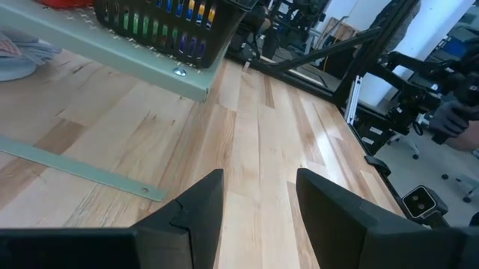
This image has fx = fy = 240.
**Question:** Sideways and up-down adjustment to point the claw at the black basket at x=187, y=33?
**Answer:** Translate 0.048 m left and 0.065 m up.

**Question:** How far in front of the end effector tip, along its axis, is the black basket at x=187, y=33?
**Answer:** Close to 0.088 m.

